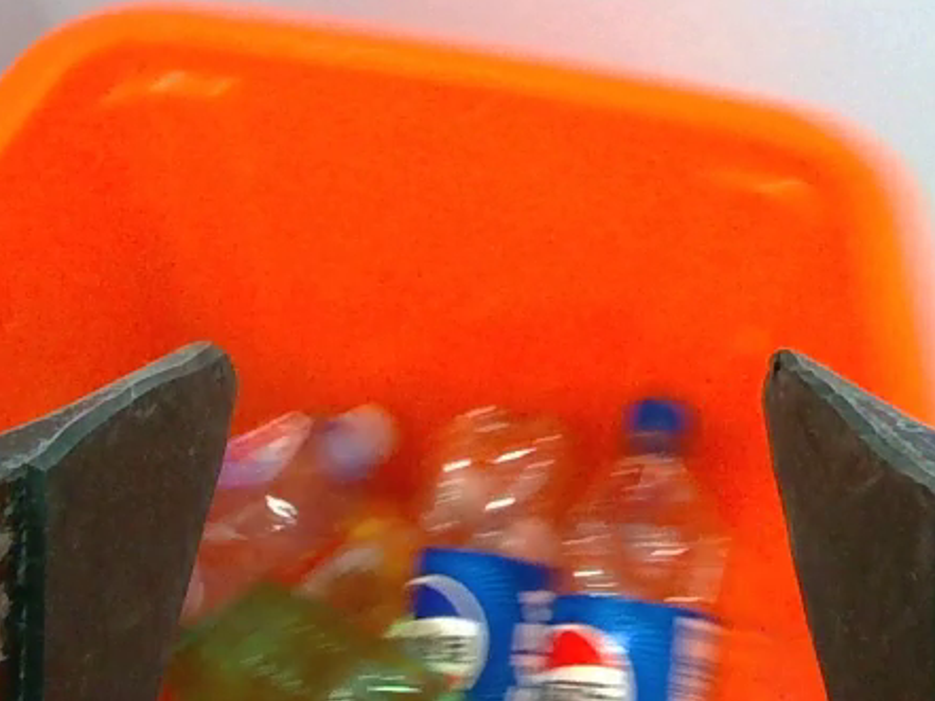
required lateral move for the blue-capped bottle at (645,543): right
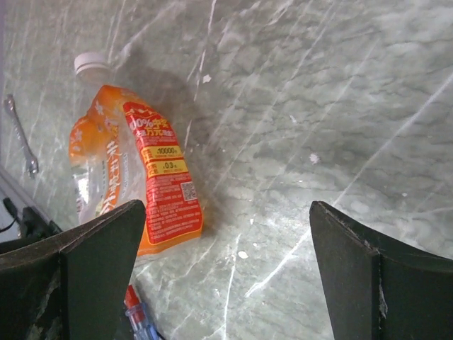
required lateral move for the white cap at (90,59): left
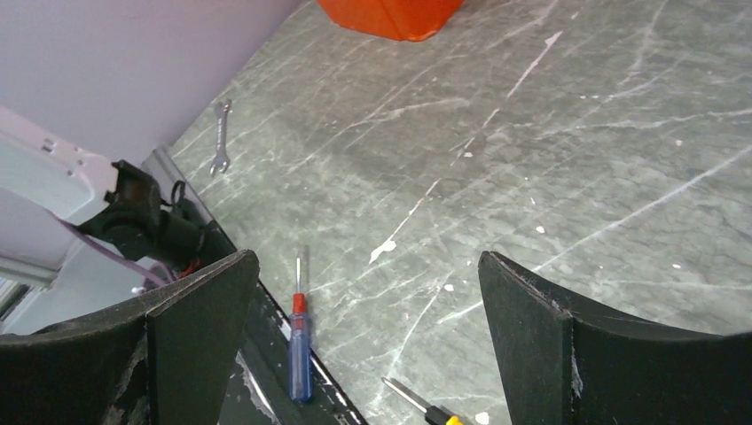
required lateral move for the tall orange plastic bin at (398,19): right
